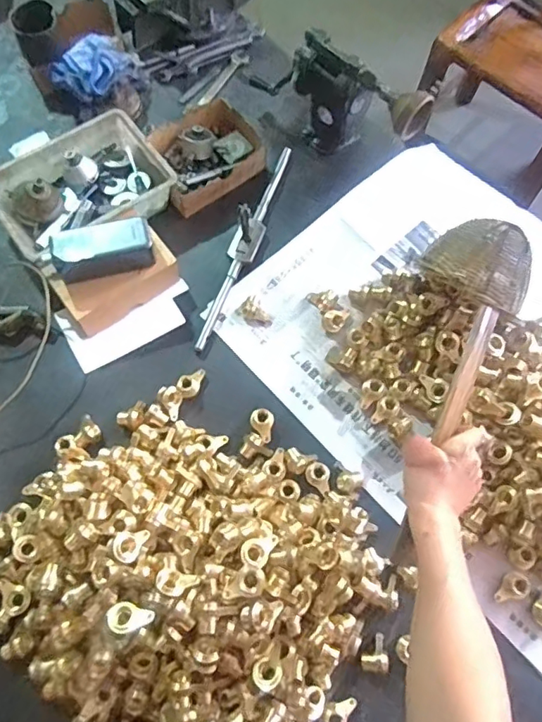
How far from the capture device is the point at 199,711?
22.59 inches

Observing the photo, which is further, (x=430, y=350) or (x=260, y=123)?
(x=260, y=123)

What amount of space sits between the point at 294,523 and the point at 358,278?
378 millimetres

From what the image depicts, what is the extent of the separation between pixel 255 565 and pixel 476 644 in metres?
0.236

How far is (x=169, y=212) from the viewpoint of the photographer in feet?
2.860

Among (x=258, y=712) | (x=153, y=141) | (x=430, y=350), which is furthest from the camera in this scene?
(x=153, y=141)

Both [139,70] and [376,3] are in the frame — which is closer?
[139,70]

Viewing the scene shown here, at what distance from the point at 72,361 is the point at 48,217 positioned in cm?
22.8

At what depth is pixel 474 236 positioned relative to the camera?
2.222ft

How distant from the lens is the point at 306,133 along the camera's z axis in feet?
3.042

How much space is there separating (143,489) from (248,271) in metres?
0.360

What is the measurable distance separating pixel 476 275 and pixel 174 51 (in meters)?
0.700

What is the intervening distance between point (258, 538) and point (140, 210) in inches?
20.39

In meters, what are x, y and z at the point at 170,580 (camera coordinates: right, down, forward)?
(-0.105, 0.230, 0.564)

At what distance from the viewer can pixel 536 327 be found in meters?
0.764

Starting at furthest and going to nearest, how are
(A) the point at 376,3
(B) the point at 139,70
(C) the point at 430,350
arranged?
(A) the point at 376,3 → (B) the point at 139,70 → (C) the point at 430,350

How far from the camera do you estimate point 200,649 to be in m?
0.557

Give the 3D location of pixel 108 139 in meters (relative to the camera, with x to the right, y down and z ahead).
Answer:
(-0.263, -0.357, 0.870)

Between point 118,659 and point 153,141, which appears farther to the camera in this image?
point 153,141

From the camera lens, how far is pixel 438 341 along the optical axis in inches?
28.23

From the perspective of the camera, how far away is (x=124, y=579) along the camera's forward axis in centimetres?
57.0

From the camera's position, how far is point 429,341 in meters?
0.730

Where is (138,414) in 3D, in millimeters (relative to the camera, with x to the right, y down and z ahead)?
(-176, 71, 713)
